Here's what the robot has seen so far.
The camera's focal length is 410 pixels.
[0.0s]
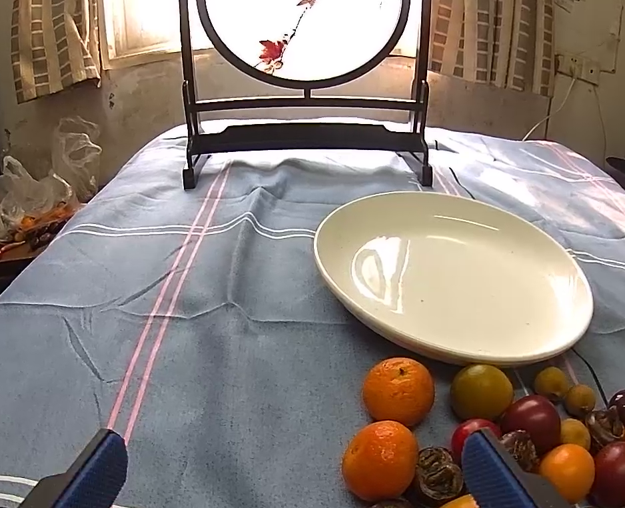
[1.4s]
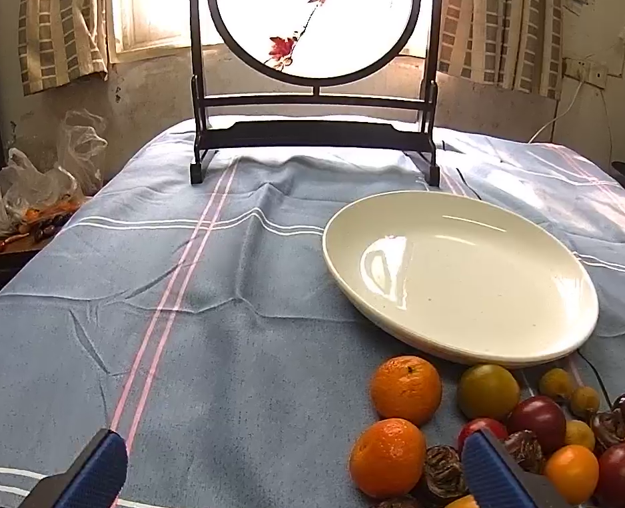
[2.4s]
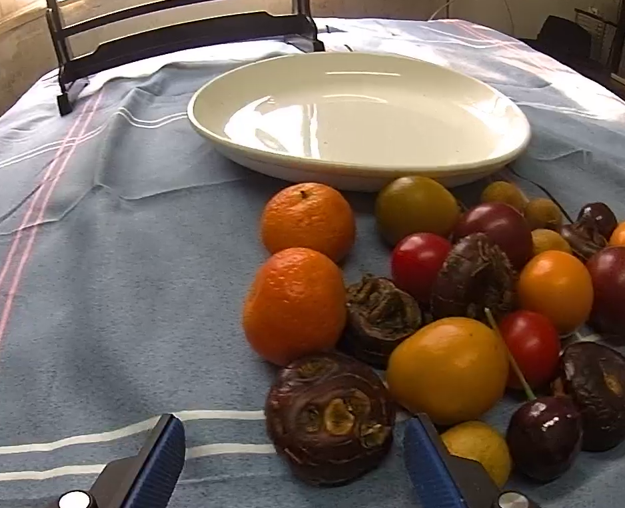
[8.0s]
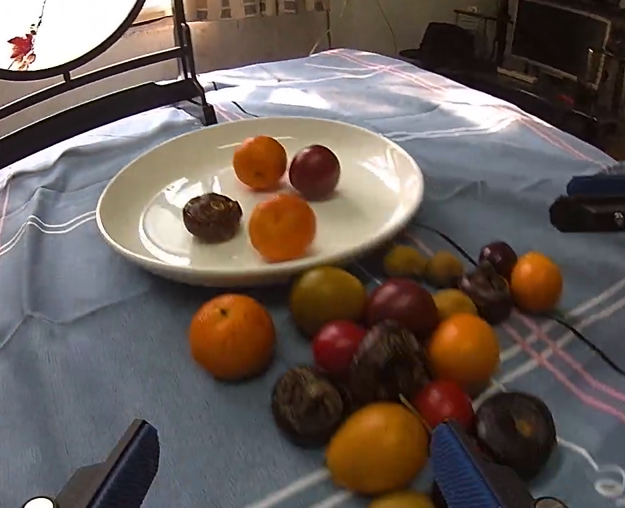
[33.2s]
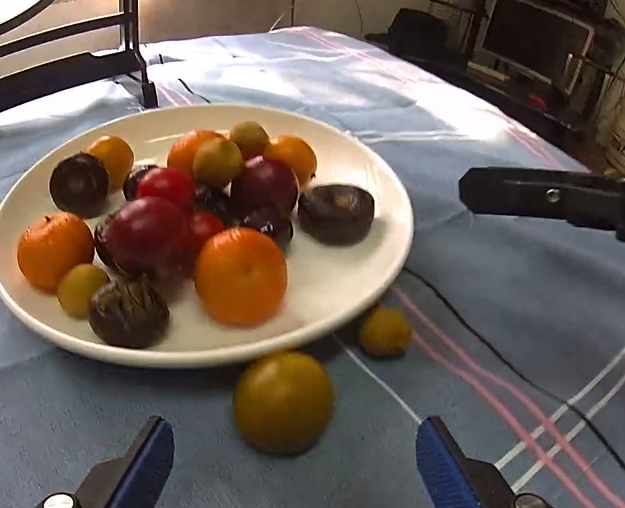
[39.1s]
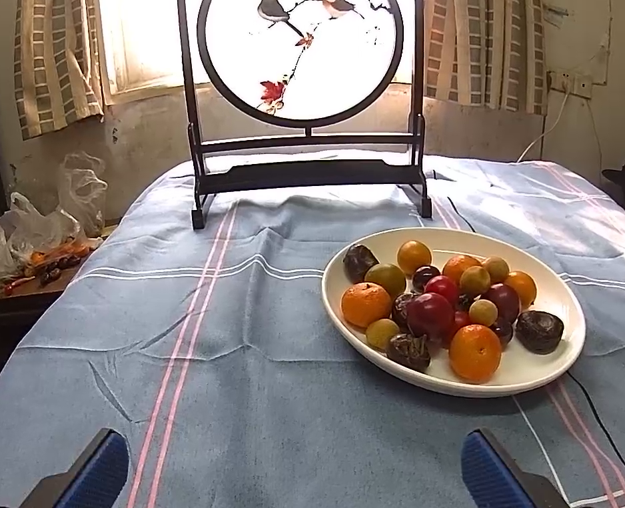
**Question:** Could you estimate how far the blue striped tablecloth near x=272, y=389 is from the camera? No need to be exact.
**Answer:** I'd say 302 mm.

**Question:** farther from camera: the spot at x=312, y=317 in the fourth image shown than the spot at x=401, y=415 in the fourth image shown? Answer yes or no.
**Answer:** Yes.

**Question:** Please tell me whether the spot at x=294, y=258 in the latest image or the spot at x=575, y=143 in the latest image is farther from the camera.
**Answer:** It's the spot at x=575, y=143 in the latest image.

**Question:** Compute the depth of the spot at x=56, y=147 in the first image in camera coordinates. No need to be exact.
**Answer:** Around 1087 mm.

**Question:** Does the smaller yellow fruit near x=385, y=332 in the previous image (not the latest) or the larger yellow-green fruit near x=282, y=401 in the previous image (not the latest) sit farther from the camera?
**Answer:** The smaller yellow fruit.

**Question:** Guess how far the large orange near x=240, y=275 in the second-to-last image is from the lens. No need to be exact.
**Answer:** Its depth is about 177 mm.

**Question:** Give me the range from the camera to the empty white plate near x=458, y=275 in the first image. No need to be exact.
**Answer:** The camera is 368 mm from the empty white plate near x=458, y=275 in the first image.

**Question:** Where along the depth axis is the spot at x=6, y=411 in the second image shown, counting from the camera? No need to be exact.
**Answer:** The depth is 210 mm.

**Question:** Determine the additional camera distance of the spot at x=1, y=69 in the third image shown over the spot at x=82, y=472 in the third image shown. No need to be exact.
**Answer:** Something like 814 mm.

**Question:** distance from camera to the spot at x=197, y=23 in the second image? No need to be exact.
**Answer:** Estimated at 502 mm.

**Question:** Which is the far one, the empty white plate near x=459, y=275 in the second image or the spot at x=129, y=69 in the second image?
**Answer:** The spot at x=129, y=69 in the second image is the more distant one.

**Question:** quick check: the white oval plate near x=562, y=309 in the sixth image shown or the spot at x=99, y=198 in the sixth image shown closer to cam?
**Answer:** The white oval plate near x=562, y=309 in the sixth image shown, it seems.

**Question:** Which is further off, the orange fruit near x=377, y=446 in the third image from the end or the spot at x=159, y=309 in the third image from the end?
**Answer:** Farther: the spot at x=159, y=309 in the third image from the end

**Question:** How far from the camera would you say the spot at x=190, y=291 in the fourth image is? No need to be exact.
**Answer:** The spot at x=190, y=291 in the fourth image sits about 256 mm away.

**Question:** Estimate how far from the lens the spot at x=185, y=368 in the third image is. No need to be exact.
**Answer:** That's 149 mm.

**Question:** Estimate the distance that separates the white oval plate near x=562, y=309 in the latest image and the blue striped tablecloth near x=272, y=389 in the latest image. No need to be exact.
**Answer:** Straight line: 291 mm.

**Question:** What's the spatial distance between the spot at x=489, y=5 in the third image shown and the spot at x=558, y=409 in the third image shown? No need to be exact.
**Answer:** Around 1544 mm, point to point.

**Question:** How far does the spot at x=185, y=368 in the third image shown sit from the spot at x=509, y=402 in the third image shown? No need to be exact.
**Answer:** Roughly 126 mm in a straight line.

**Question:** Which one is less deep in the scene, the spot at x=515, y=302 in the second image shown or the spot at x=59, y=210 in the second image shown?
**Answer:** Pretty sure it's the spot at x=515, y=302 in the second image shown.

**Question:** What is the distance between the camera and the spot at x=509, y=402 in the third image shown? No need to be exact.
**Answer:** The spot at x=509, y=402 in the third image shown sits about 135 mm away.

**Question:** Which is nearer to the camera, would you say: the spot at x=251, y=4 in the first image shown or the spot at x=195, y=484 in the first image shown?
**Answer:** The closer one is the spot at x=195, y=484 in the first image shown.

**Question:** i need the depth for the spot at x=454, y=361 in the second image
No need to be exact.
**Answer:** That's 276 mm.

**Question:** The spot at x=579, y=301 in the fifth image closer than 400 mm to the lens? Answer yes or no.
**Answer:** Yes.

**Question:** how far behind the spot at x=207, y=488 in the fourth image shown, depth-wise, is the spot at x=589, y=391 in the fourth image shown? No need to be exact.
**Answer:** The spot at x=589, y=391 in the fourth image shown is farther by 26 mm.

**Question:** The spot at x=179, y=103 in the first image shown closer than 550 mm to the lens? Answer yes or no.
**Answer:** No.

